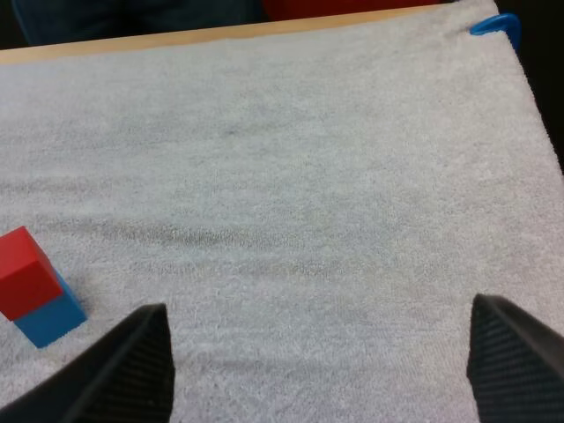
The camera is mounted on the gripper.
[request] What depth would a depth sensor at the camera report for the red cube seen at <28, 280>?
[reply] The z-distance from the camera to the red cube seen at <28, 280> is 35.4 centimetres.
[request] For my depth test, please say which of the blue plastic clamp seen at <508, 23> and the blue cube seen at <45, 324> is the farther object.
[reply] Checking the blue plastic clamp seen at <508, 23> against the blue cube seen at <45, 324>, the farther from the camera turns out to be the blue plastic clamp.
